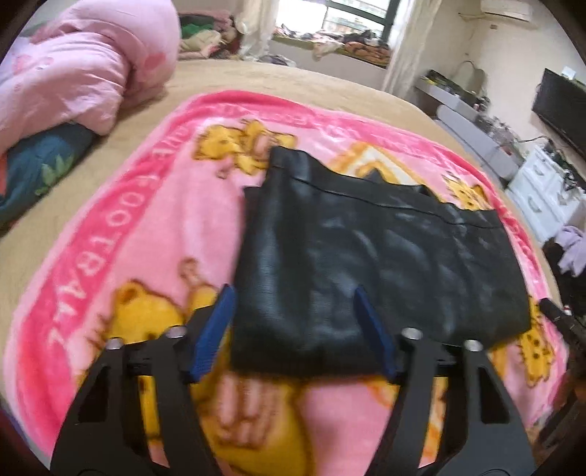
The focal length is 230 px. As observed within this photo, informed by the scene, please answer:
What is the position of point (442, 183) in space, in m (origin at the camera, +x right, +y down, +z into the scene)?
(0.370, -0.123, 0.457)

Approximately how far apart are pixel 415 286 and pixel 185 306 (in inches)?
8.74

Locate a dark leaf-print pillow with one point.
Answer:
(40,172)

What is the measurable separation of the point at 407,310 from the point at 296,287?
4.24 inches

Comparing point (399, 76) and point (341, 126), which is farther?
point (399, 76)

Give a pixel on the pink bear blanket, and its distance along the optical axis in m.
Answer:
(121, 227), 0.224 m

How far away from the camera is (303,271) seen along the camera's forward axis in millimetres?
188

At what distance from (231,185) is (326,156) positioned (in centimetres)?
20.1

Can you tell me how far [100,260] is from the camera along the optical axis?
0.613 ft

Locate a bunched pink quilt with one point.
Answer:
(84, 62)

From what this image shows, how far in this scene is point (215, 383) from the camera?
140mm

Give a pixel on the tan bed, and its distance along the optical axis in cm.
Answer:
(293, 79), 94.2 cm

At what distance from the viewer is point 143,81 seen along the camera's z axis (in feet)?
1.372

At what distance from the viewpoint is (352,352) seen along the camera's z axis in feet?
0.498

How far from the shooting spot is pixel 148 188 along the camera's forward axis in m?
0.279

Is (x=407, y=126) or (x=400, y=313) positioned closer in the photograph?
(x=400, y=313)

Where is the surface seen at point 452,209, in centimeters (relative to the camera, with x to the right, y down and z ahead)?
(26.1, -4.0, 30.1)

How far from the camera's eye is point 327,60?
2038 millimetres

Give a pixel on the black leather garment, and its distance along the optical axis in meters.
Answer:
[374, 264], 0.208 meters

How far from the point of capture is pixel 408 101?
7.324 ft

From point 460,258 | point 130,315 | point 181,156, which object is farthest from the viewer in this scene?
point 181,156

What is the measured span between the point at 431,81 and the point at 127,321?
10.346 feet
